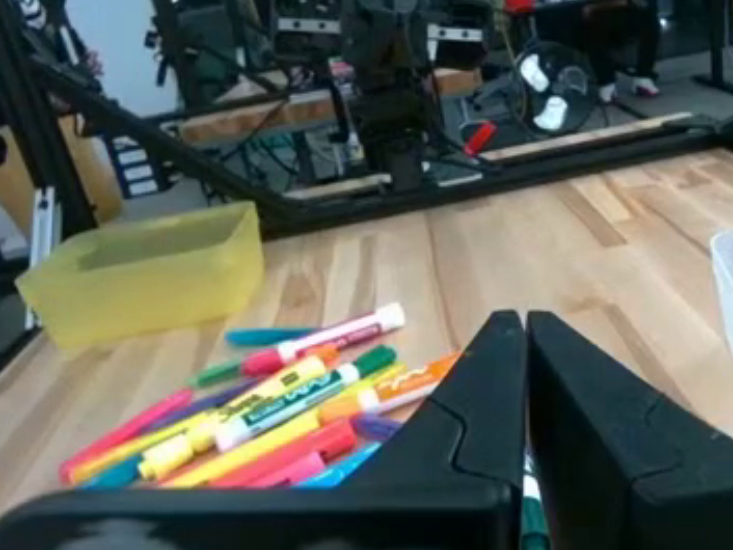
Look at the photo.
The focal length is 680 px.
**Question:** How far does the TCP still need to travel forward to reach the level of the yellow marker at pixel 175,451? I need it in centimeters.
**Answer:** That'd be 22.3 centimeters.

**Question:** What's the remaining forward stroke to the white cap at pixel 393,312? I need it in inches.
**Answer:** Still 14.0 inches.

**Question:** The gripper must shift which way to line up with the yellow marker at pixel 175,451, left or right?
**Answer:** Left.

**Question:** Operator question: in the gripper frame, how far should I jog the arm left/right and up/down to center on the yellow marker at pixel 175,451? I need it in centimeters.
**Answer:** Go 18.1 centimeters to the left and 19.8 centimeters down.

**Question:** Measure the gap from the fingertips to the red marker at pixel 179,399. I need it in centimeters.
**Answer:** Distance is 40.1 centimeters.

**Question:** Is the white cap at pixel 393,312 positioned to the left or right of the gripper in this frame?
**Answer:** Left!

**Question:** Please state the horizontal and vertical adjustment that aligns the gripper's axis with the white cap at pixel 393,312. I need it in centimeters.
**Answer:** To line the gripper up with the white cap at pixel 393,312 in its own frame, it should move 6.8 centimeters to the left and 17.6 centimeters down.

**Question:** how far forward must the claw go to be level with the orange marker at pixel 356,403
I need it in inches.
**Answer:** Estimated 9.9 inches.

